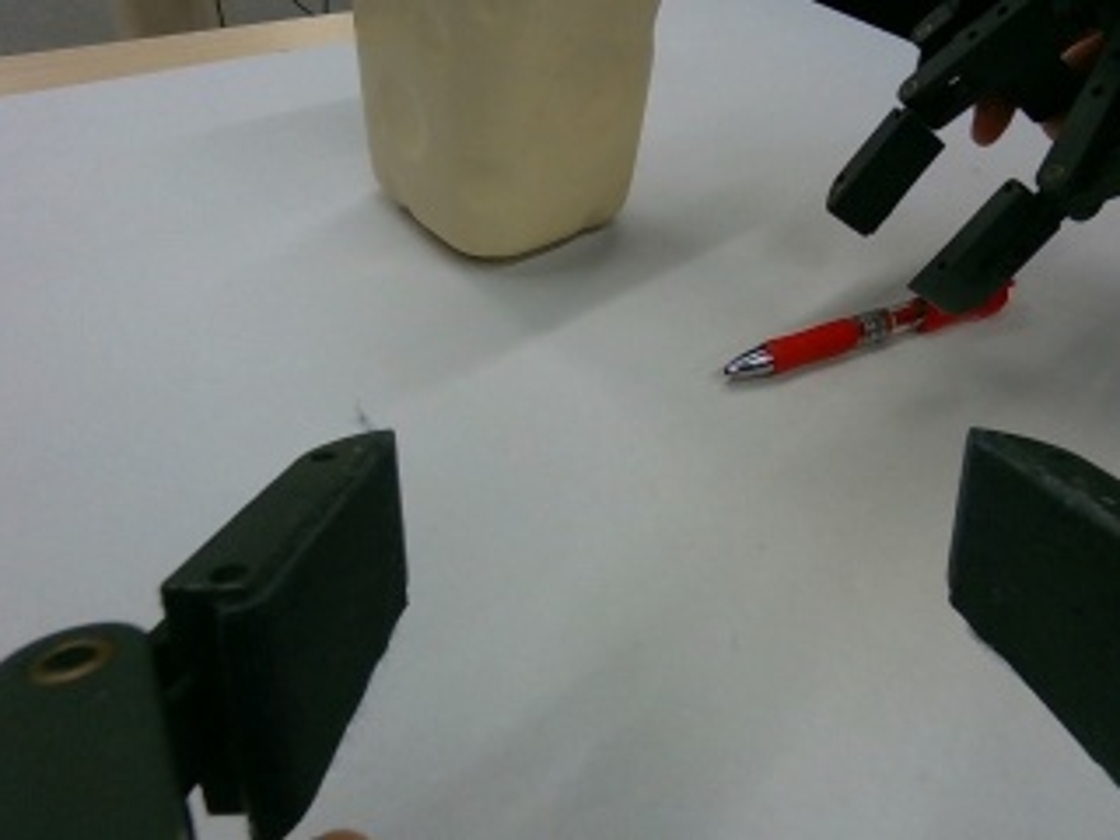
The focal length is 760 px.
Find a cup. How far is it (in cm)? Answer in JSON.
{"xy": [512, 120], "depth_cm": 23.9}
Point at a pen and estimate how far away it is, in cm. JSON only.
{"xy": [831, 341], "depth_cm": 26.4}
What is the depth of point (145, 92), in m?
0.342
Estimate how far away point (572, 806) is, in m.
0.154
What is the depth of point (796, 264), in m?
0.315
